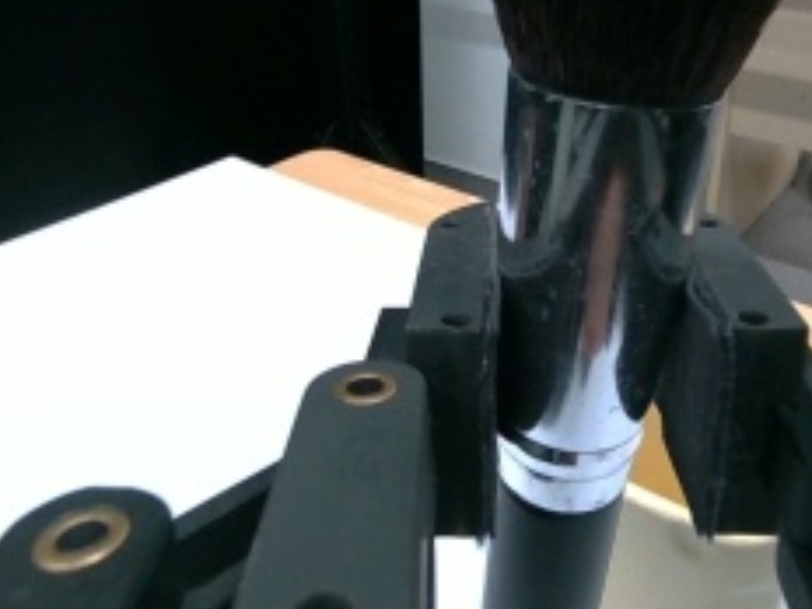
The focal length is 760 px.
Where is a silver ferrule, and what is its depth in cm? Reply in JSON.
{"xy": [607, 162], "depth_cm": 7.4}
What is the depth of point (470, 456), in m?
0.077
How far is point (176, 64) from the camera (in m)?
1.512
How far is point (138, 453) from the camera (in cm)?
36.0
